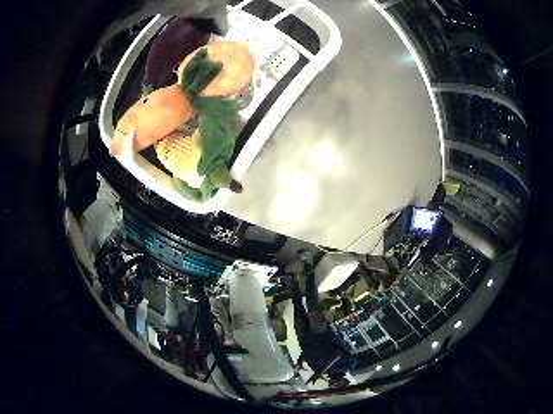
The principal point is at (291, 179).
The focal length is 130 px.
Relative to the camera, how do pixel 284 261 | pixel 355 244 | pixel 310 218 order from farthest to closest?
pixel 284 261 → pixel 355 244 → pixel 310 218

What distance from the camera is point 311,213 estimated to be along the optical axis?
378 mm

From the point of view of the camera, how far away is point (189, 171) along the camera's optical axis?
12.7 cm

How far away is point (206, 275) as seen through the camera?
10.45 inches

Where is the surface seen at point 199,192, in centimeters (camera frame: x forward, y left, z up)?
(15.0, 12.7, -2.7)

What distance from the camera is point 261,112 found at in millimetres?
188

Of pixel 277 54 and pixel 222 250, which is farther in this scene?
pixel 222 250

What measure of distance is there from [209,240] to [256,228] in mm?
854

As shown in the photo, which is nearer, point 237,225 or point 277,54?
point 277,54

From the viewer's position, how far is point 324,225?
0.41m

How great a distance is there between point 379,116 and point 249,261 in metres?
0.58

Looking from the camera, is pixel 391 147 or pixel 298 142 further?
pixel 391 147

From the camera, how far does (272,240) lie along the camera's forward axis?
45.52 inches

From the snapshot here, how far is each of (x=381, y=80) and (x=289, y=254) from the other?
1.65 meters

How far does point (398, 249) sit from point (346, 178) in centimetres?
97.4

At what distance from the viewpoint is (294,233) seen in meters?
0.38

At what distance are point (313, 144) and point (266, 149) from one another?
0.375 feet

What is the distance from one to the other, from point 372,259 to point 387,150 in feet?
5.70

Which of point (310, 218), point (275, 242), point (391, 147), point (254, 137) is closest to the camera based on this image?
point (254, 137)

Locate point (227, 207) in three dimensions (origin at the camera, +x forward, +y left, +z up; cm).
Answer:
(29.4, 16.6, -8.9)

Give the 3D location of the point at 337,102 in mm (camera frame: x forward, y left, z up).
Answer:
(299, -113, 179)

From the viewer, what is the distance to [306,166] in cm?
32.7

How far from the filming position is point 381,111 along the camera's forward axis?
0.35 meters
